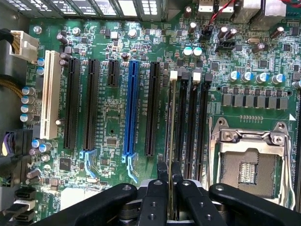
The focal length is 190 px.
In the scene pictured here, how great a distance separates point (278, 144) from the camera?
6.93 inches

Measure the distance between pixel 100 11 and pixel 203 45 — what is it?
10.4 cm

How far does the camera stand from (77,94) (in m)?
0.195

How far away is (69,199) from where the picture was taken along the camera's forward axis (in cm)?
19.1

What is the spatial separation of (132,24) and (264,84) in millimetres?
142

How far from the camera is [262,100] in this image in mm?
178

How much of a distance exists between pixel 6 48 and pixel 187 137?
7.65 inches

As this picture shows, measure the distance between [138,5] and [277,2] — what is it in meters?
0.115

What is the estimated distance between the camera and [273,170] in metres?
0.180

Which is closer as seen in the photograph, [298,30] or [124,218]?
[124,218]

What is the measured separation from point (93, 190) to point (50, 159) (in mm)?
56

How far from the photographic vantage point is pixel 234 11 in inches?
6.86

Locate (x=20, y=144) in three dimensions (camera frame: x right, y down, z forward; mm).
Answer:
(-125, 30, 184)

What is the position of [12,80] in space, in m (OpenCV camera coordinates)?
(-0.135, -0.032, 0.188)

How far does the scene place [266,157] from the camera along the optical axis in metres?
0.180

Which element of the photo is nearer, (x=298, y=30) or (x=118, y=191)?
(x=118, y=191)

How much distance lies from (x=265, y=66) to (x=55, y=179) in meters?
0.239

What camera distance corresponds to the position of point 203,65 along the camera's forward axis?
0.188 meters

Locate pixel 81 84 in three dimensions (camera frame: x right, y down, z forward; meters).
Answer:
(-0.071, -0.030, 0.197)

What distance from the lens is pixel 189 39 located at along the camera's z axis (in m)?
0.189
